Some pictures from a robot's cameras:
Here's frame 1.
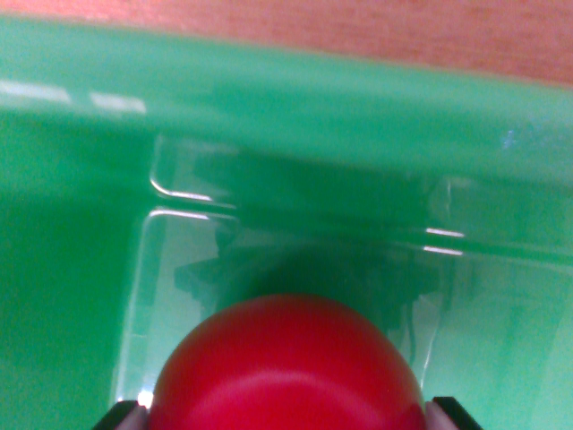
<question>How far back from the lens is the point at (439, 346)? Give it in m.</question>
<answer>0.196 meters.</answer>
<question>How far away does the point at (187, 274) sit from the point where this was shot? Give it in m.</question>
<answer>0.197 meters.</answer>
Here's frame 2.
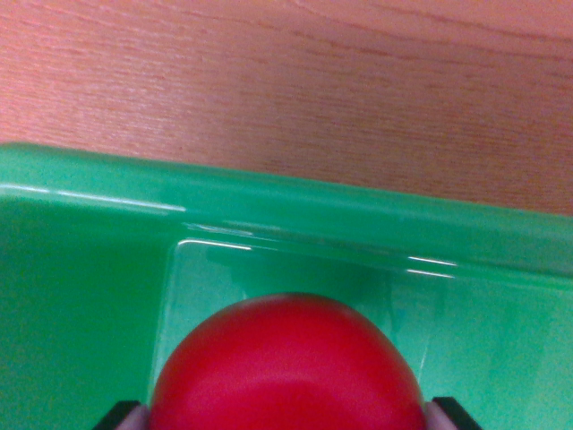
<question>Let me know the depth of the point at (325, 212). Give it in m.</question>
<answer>0.121 meters.</answer>
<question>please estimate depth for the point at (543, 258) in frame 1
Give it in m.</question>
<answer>0.192 meters.</answer>
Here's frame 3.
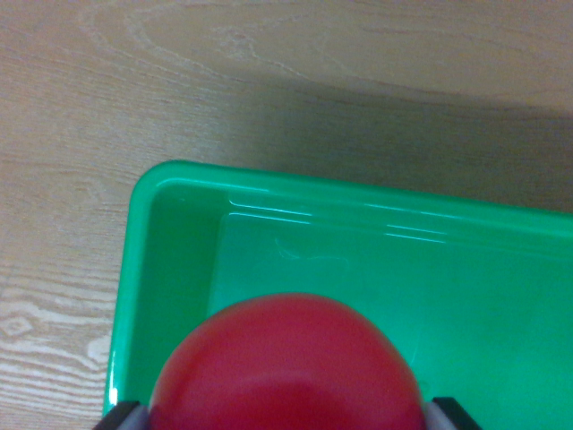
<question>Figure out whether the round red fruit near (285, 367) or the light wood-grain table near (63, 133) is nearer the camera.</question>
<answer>The round red fruit.</answer>
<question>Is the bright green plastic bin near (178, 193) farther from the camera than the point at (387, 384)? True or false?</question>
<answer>True.</answer>
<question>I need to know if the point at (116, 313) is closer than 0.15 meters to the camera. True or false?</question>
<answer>False.</answer>
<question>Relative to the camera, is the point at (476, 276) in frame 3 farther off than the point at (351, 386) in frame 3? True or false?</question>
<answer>True.</answer>
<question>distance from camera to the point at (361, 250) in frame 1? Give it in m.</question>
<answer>0.194 meters.</answer>
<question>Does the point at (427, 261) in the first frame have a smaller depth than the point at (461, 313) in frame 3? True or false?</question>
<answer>True.</answer>
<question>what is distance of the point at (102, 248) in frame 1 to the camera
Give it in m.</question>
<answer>0.179 meters.</answer>
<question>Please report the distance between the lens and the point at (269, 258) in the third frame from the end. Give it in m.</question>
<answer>0.195 meters.</answer>
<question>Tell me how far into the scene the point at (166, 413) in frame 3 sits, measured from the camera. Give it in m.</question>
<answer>0.130 meters.</answer>
